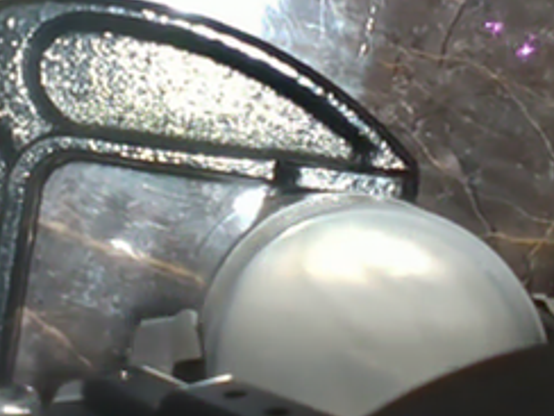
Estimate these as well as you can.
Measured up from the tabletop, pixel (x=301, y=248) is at 65 mm.
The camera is 276 mm above the tabletop.
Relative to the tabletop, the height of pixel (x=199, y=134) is 17 mm.
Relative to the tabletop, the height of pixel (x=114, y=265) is 0 mm.
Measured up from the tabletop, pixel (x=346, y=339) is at 72 mm.
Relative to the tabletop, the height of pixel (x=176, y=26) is 17 mm.
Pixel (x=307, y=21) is 0 mm above the tabletop.
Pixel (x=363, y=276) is 69 mm above the tabletop.
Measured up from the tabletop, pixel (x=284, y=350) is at 70 mm.
